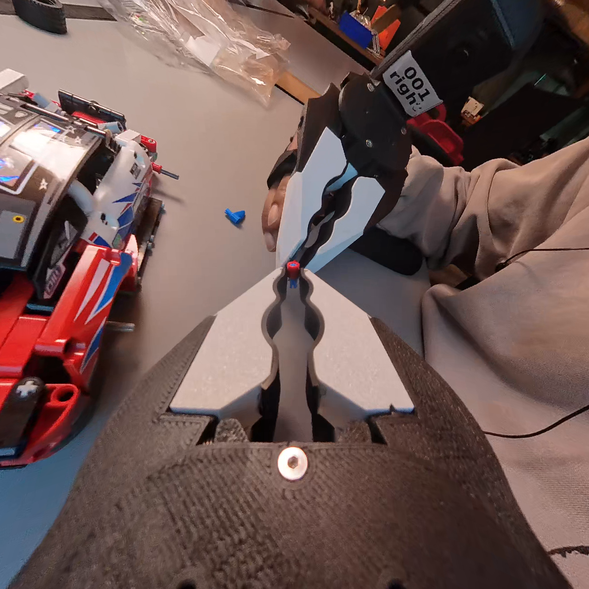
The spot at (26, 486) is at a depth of 0.100 m.
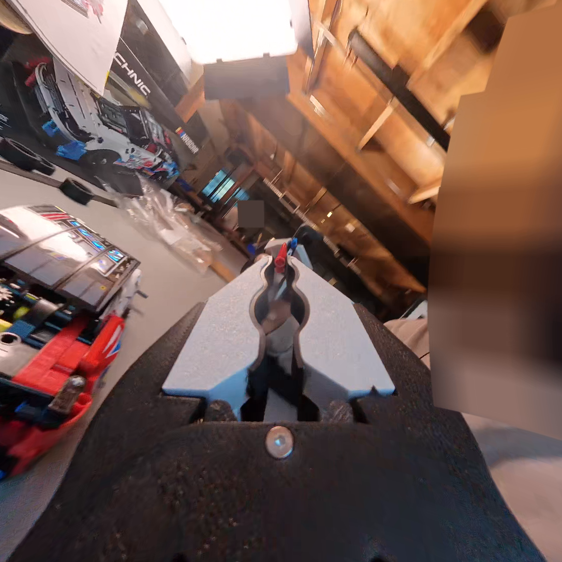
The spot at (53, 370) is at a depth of 0.107 m.
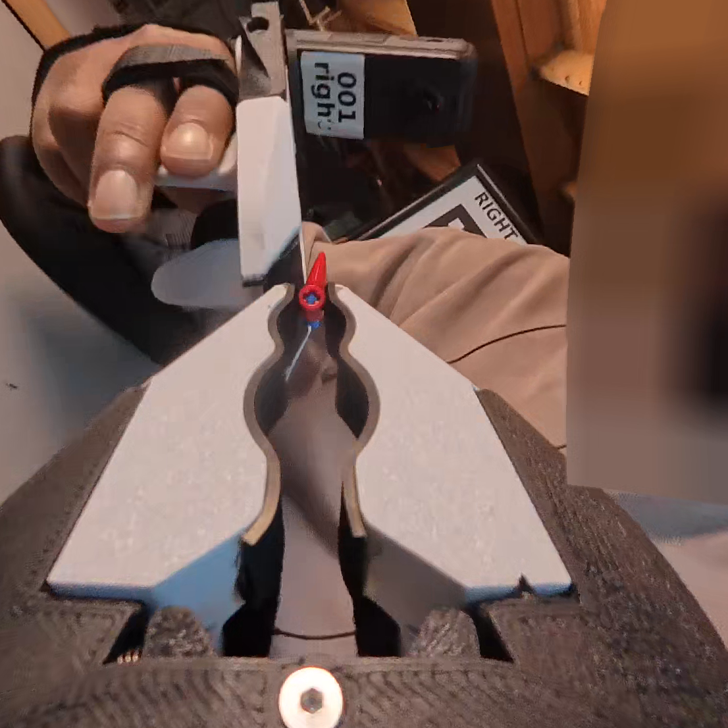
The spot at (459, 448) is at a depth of 0.086 m.
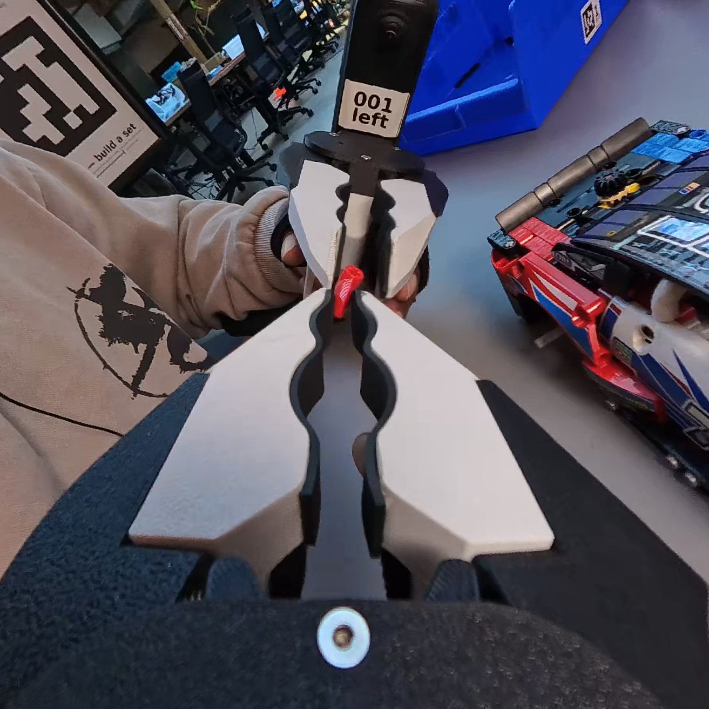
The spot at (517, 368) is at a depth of 0.235 m.
